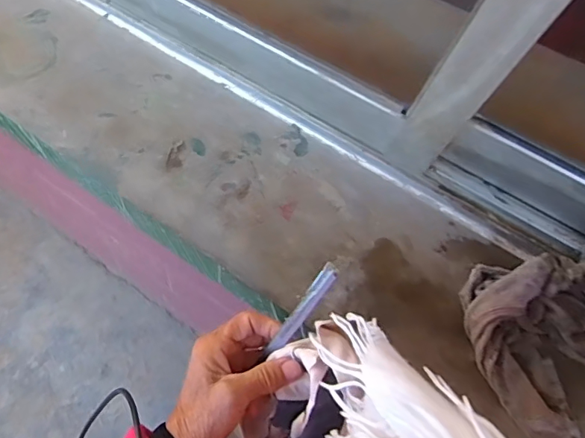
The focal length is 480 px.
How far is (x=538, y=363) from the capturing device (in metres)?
0.496

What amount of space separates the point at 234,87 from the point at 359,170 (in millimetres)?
184

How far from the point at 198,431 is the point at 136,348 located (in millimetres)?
1063

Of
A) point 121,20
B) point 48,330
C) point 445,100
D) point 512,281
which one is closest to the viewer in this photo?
point 445,100

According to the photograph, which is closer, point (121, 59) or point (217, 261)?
point (217, 261)

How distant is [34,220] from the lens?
142.4 cm

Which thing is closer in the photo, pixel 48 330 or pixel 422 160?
pixel 422 160

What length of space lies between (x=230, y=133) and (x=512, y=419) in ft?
1.325

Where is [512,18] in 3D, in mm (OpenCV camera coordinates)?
(151, -143, 371)

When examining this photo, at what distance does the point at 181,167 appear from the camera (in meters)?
0.550

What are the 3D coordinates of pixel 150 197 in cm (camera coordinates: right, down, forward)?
(-16.4, -2.5, 52.5)

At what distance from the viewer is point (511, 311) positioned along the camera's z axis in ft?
1.586

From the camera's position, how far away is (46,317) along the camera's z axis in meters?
1.311

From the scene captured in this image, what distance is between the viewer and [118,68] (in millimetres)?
585

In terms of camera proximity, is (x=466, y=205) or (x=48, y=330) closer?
(x=466, y=205)

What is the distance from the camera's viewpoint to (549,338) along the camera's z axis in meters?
0.513

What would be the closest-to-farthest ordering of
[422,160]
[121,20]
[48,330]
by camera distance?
[422,160]
[121,20]
[48,330]

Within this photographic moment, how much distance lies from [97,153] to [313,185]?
0.261 metres

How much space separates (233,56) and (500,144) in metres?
0.296

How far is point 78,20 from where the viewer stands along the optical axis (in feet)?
1.966

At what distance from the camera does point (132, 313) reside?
4.426ft

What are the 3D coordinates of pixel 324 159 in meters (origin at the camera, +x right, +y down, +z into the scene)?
(0.032, -0.071, 0.571)

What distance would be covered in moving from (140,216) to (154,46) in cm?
23.2
